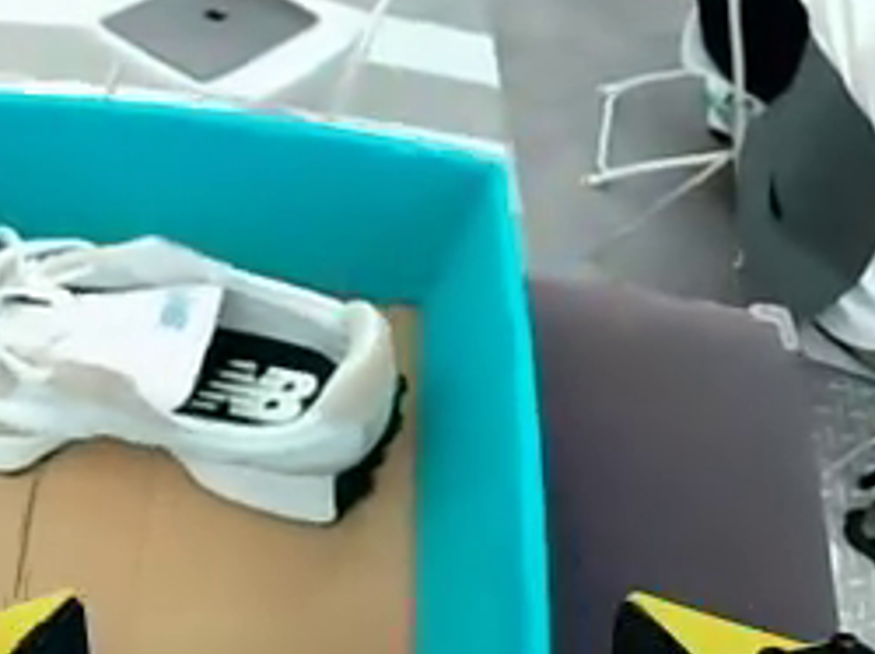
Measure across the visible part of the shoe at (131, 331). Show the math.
Physical span ≈ 9.1 cm
Edges: (113, 441), (147, 237)
Apparent span = sqrt((147 - 113)^2 + (441 - 237)^2) = 207 px
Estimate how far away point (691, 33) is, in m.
1.520
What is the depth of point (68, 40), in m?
1.615
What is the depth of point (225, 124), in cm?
32.8
